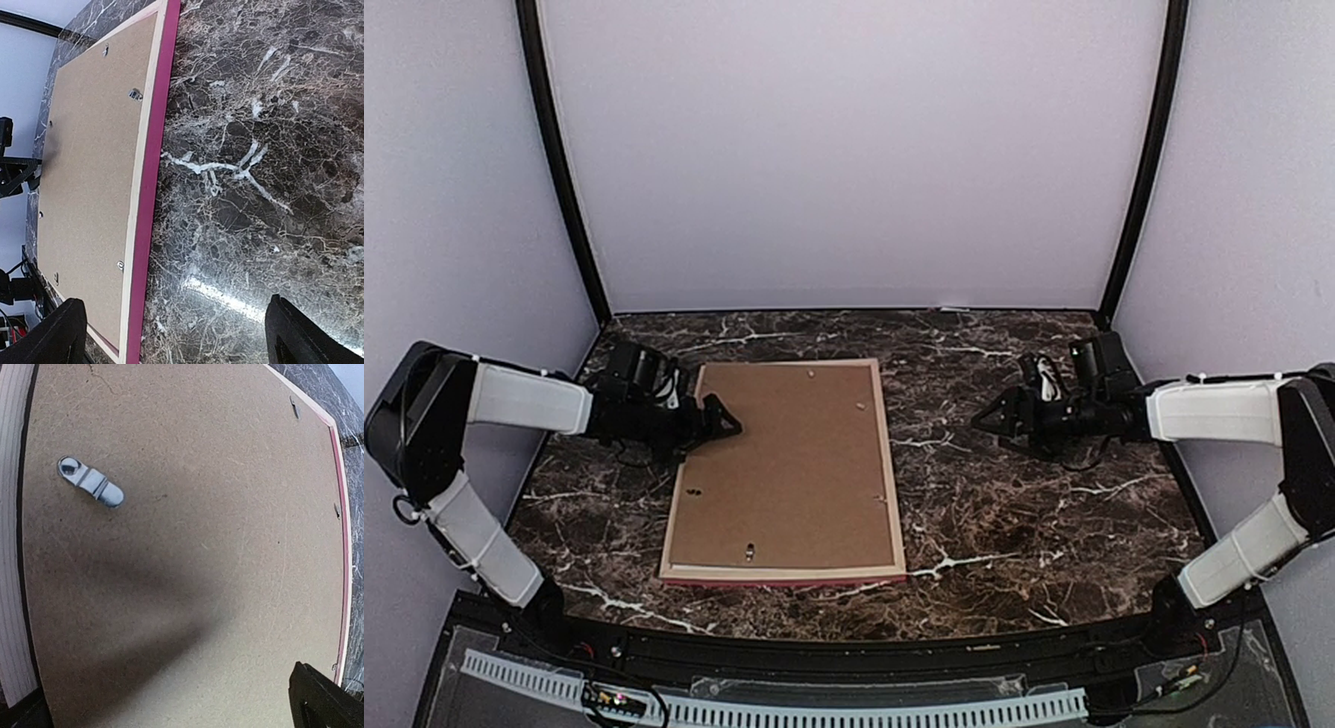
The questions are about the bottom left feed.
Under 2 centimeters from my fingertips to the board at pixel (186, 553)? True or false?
false

